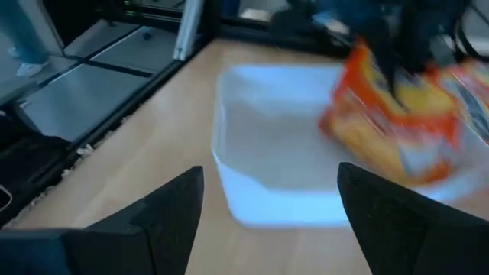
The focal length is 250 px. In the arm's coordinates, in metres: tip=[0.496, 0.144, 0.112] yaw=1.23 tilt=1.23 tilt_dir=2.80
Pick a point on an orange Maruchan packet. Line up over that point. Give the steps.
Orange Maruchan packet: pixel (393, 114)
Spot straight below the gripper: below the image
Error right in the image ≈ 0.121 m
Error up in the image ≈ 0.109 m
Image right, in the arm's axes = (cos(yaw), sin(yaw)) = (cos(1.23), sin(1.23)) = (0.334, 0.942)
Image up, in the arm's axes = (-sin(yaw), cos(yaw)) = (-0.942, 0.334)
Move = error right × image right + error up × image up = 0.121 × (0.334, 0.942) + 0.109 × (-0.942, 0.334) = (-0.062, 0.150) m
Target = tip + move = (0.496, 0.144) + (-0.062, 0.150) = (0.434, 0.294) m
Distance to move = √((-0.062)² + 0.150²) = 0.162 m
Lined up to begin with (within 0.02 m)? 0.162 ≥ 0.02, so no
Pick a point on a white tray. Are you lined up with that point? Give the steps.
White tray: pixel (267, 149)
Spot straight below the gripper: below the image
Error right in the image ≈ 0.016 m
Error up in the image ≈ 0.134 m
Image right, in the arm's axes = (cos(yaw), sin(yaw)) = (cos(1.23), sin(1.23)) = (0.334, 0.942)
Image up, in the arm's axes = (-sin(yaw), cos(yaw)) = (-0.942, 0.334)
Move = error right × image right + error up × image up = 0.016 × (0.334, 0.942) + 0.134 × (-0.942, 0.334) = (-0.121, 0.060) m
Target = tip + move = (0.496, 0.144) + (-0.121, 0.060) = (0.375, 0.204) m
Distance to move = √((-0.121)² + 0.060²) = 0.135 m
Lined up (within 0.02 m)? 0.135 ≥ 0.02, so no
